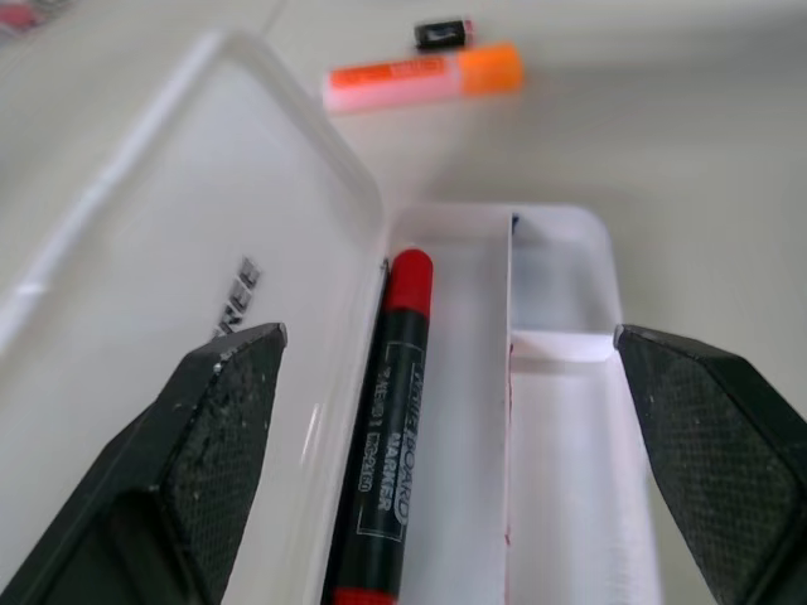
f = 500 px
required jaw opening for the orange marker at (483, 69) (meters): 0.024
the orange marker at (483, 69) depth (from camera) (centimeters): 27.5
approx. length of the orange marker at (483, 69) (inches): 4.4
